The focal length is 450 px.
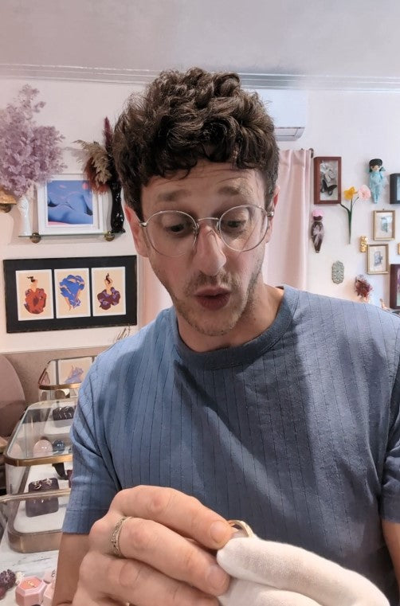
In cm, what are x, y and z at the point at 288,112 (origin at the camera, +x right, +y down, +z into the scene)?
(65, -140, 334)

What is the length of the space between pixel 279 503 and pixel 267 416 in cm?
14

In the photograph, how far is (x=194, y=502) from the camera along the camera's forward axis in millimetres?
544

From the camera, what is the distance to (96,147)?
3209mm

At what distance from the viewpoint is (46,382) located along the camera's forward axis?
2828 mm

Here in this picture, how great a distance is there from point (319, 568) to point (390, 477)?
1.26 ft

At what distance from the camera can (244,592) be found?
470 millimetres

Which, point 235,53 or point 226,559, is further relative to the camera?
point 235,53

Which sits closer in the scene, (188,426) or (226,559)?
(226,559)

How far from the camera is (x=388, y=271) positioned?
12.2ft

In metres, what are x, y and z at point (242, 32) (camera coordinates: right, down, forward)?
(0.23, -1.48, 2.48)

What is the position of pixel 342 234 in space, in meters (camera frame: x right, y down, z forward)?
(1.14, -0.55, 3.65)

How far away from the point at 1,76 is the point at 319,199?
245 centimetres

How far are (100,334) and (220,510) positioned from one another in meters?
2.83

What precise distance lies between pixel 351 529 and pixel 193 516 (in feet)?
1.21

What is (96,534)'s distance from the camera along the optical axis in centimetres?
59

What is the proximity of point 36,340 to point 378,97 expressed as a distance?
3.25m

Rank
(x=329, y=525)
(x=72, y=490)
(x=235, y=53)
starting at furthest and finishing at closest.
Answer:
(x=235, y=53)
(x=72, y=490)
(x=329, y=525)

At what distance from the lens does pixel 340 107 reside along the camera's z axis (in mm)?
3562

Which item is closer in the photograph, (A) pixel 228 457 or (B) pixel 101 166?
(A) pixel 228 457

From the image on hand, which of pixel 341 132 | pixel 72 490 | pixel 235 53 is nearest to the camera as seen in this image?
pixel 72 490

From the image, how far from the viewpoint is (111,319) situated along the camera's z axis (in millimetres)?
3484

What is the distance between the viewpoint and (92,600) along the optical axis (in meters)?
0.59
